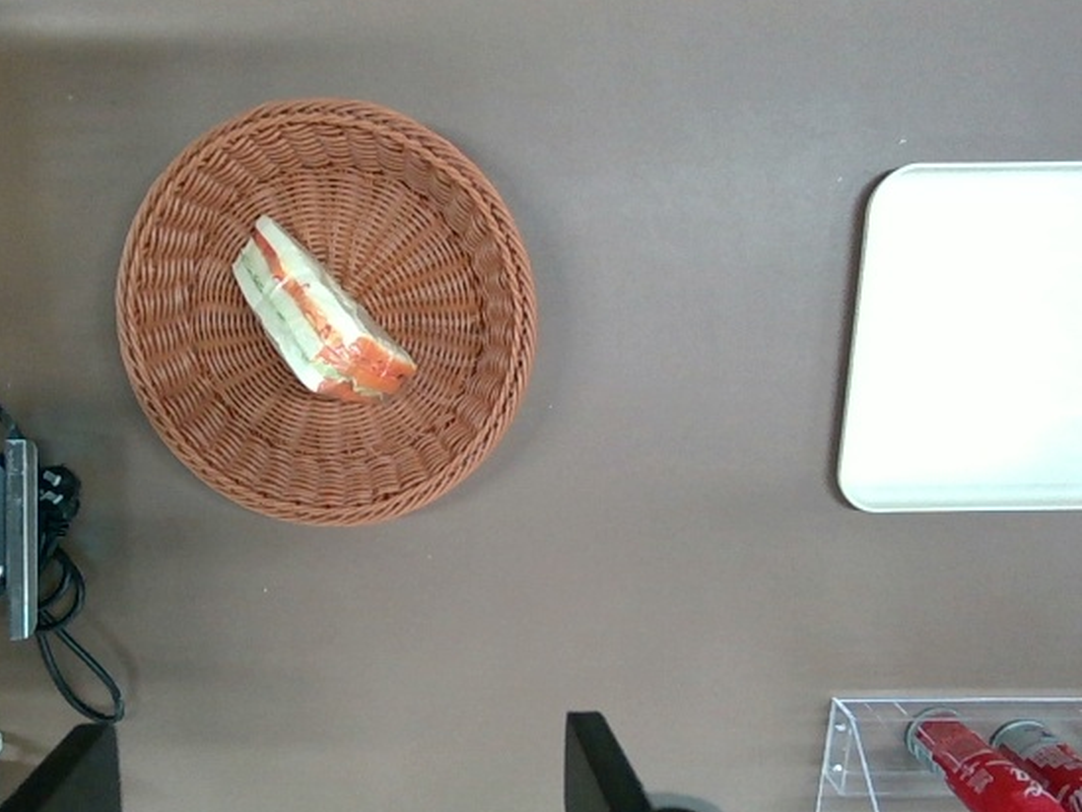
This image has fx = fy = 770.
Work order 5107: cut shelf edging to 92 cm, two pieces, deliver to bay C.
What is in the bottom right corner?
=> It is a clear container holding red drink cans.
I'd like to know the width of the basket located at (196, 408).
=> 291mm
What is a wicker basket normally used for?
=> It is normally used for holding or carrying things such as food.
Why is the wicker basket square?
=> It isn't square; it's round.
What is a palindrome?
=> A palindrome is a word or phrase that reads the same forwards and backwards.
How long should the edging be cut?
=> 92 cm
